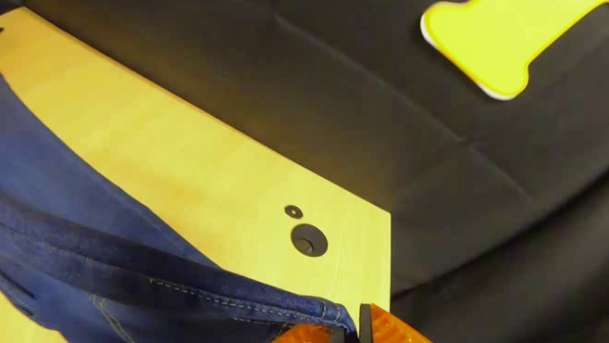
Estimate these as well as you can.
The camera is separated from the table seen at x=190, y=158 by 14.8 in.
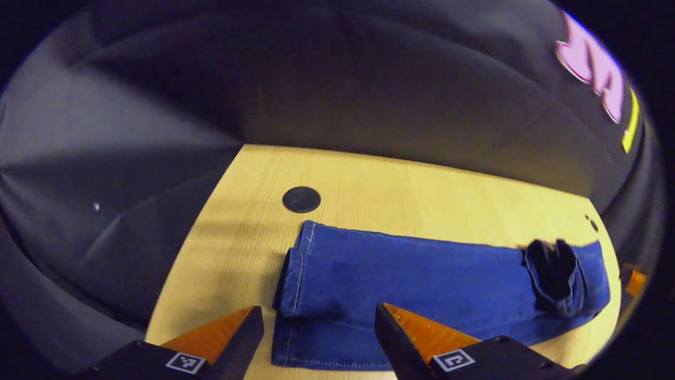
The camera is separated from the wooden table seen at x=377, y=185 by 13.9 in.
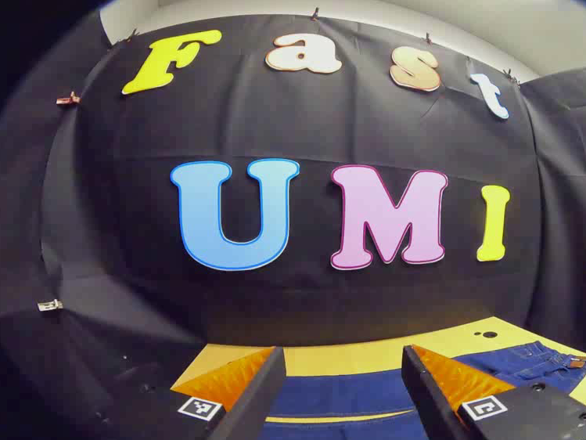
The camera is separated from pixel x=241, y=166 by 24.3 in.
